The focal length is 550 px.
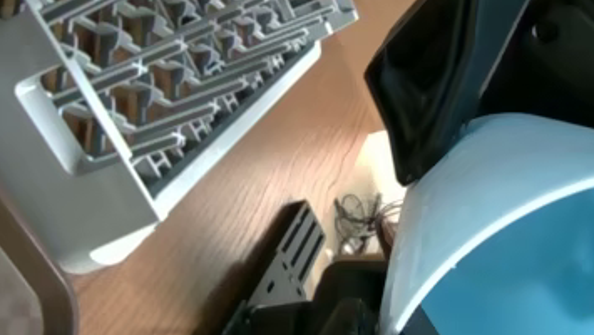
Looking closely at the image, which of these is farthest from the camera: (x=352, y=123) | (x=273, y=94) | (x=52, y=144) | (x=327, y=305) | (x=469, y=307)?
(x=352, y=123)

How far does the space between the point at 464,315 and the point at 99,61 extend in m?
0.396

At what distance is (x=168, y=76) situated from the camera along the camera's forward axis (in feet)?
1.706

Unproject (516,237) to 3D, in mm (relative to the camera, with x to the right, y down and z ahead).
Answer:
(58, 18, 138)

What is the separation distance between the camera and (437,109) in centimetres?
14.6

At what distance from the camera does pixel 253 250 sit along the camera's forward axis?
592mm

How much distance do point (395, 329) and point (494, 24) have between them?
0.335 ft

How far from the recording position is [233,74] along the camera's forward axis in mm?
550

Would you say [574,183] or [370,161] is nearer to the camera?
[574,183]

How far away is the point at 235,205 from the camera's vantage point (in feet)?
1.915

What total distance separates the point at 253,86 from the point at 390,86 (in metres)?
0.460

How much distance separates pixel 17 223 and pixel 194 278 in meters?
0.179

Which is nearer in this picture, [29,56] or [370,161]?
[29,56]

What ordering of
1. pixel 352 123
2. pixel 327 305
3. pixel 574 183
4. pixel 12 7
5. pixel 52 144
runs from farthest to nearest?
pixel 352 123 > pixel 327 305 > pixel 52 144 > pixel 12 7 > pixel 574 183

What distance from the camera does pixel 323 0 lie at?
2.416 ft

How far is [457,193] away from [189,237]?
0.445m

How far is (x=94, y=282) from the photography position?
0.422 meters

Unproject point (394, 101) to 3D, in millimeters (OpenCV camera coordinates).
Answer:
(31, -21, 168)

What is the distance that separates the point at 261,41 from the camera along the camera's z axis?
66.1 cm

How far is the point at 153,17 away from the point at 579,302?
454 millimetres

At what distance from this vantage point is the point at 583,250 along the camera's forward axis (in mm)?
130

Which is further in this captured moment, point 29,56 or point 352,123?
point 352,123

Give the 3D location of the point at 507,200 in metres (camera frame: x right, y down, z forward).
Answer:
(0.030, 0.005, 0.074)
